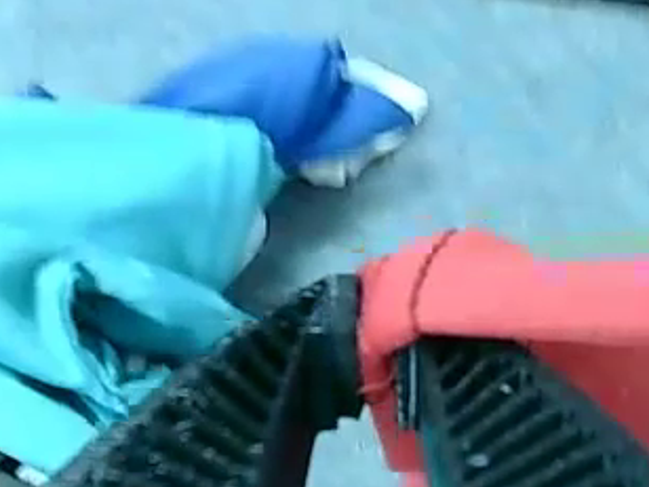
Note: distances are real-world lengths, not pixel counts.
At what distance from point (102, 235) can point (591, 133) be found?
26.6 centimetres

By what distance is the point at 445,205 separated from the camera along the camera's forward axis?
1.607 feet

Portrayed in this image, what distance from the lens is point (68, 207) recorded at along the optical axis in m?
0.390

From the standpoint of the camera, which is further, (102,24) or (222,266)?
(102,24)

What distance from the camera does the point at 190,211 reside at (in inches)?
16.15

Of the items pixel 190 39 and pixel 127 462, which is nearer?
pixel 127 462

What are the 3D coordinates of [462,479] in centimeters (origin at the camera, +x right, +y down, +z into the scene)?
(1.3, 2.3, 9.5)

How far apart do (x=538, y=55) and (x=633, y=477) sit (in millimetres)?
480

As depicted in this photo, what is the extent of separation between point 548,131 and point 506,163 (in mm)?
33

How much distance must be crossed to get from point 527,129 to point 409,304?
408 millimetres

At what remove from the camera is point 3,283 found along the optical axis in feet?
1.174

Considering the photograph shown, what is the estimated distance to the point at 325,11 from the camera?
0.575m

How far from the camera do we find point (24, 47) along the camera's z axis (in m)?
0.572

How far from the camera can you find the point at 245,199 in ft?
1.385

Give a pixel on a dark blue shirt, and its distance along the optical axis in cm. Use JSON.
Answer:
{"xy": [264, 95], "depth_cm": 44.4}

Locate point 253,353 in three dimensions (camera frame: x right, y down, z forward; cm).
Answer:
(-0.8, 1.3, 11.6)

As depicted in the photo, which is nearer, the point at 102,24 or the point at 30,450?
the point at 30,450

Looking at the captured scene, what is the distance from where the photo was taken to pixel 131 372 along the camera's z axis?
39.5 centimetres
